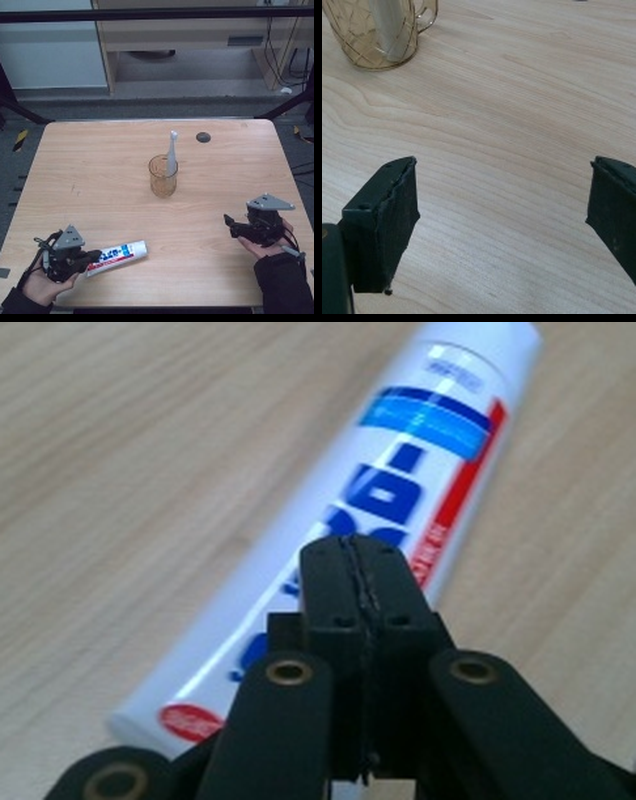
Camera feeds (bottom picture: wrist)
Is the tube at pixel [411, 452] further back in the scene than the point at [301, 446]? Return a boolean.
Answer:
False
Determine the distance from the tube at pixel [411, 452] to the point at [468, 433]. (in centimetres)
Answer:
Roughly 1.7cm
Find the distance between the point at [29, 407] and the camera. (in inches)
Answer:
Roughly 6.6in
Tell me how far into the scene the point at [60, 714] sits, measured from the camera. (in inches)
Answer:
Roughly 5.3in
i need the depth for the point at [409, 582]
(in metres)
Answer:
Roughly 0.088m
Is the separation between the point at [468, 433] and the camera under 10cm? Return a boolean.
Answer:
False
